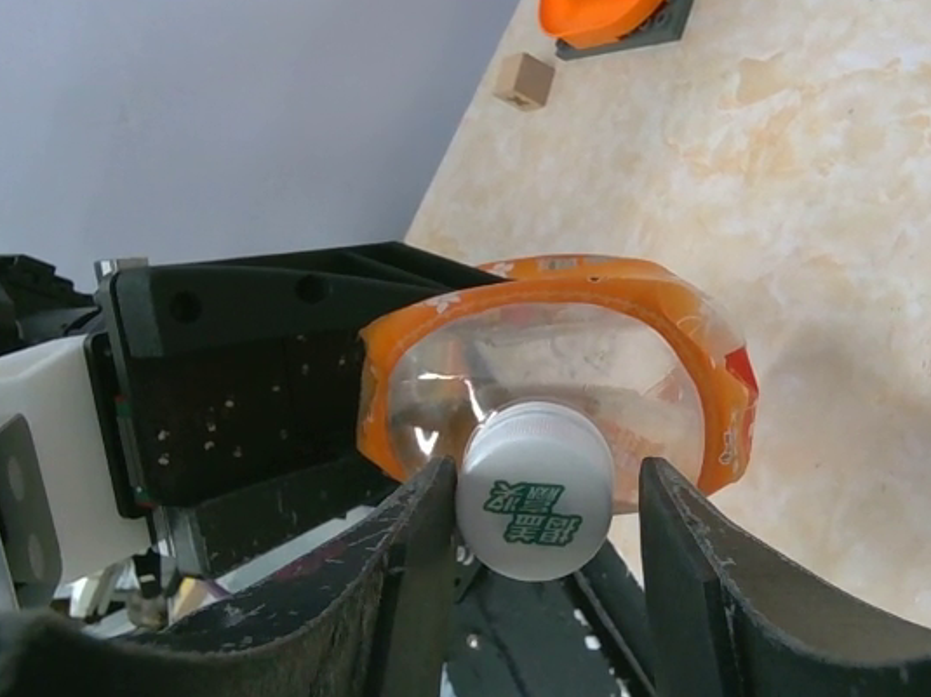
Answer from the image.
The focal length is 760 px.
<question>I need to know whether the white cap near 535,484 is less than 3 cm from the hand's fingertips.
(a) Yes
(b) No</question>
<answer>(a) Yes</answer>
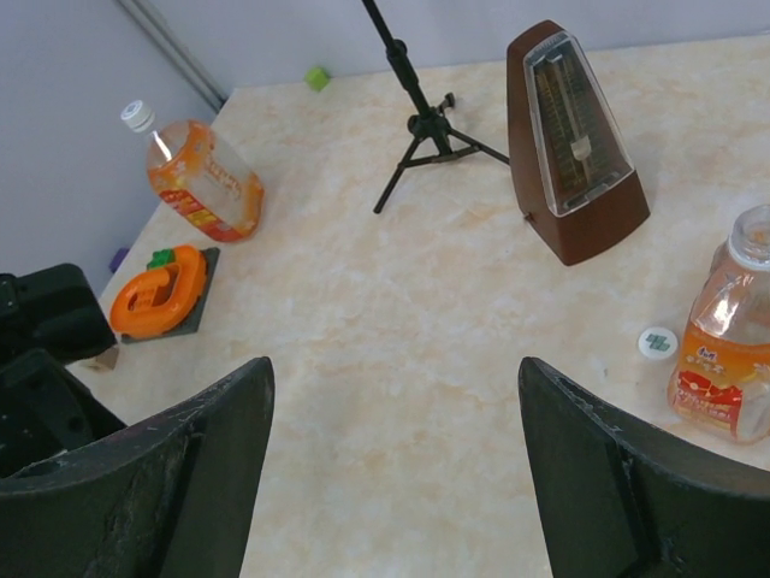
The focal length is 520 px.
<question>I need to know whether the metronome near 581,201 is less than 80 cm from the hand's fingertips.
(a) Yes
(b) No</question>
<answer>(a) Yes</answer>
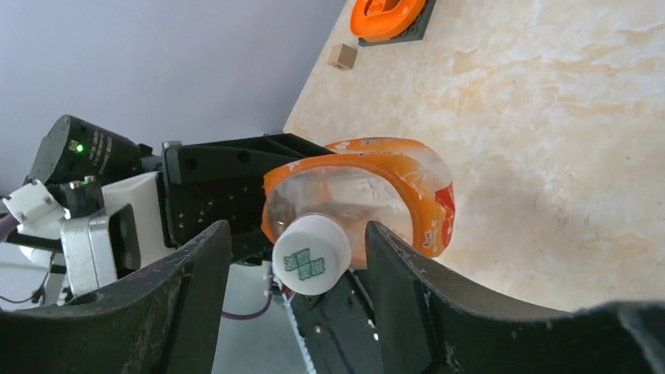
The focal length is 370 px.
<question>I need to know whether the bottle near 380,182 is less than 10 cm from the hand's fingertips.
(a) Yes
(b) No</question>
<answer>(a) Yes</answer>
